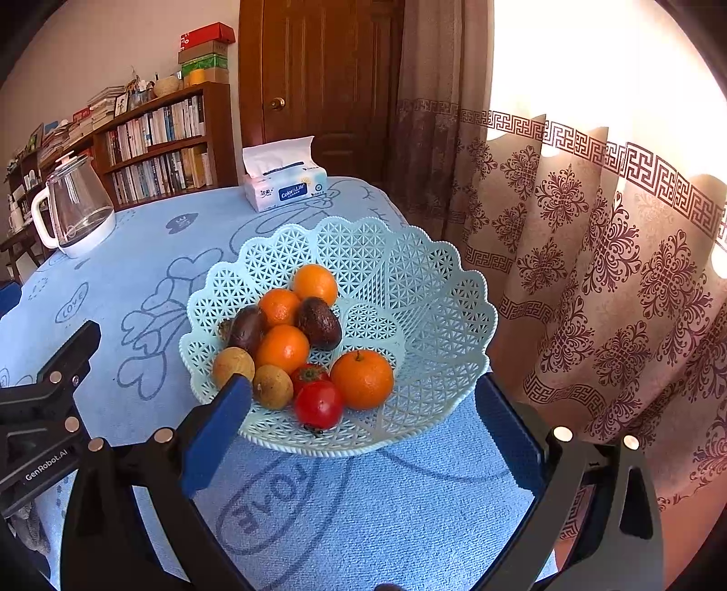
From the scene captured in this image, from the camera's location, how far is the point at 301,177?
413 mm

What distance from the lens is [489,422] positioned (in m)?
0.091

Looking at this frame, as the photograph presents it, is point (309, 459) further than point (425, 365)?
No

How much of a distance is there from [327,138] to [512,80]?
0.965 m

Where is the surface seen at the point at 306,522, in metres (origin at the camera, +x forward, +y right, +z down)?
(0.115, -0.030, 0.123)

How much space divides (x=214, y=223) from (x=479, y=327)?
15.43 inches

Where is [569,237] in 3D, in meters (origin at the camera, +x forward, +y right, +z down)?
(0.454, 0.434, -0.127)

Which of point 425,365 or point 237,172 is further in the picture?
point 237,172

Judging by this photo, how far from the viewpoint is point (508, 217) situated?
2.153ft

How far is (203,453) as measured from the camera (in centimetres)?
6.6

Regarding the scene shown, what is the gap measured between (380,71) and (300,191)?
1.093 metres

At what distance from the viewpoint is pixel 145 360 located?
0.625 ft

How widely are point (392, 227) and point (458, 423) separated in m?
0.273

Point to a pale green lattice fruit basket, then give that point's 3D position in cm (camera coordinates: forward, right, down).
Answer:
(436, 318), at (21.5, 6.0, 1.6)

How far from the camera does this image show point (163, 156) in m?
1.016

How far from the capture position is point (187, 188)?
3.749 ft

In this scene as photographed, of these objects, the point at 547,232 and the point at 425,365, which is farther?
the point at 547,232

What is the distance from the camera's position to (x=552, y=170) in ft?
1.252

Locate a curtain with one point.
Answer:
(591, 254)
